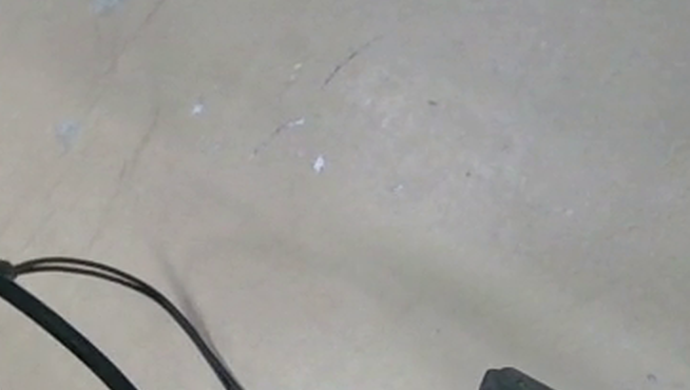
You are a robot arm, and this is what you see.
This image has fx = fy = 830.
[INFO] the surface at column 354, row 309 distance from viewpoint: 33.8 cm
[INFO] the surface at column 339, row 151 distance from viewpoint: 35.2 cm
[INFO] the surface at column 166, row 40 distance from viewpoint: 40.3 cm
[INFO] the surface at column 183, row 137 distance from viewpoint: 38.9 cm
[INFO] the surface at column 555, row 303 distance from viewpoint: 30.4 cm
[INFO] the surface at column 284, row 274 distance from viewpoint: 35.4 cm
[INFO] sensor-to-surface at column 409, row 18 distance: 34.8 cm
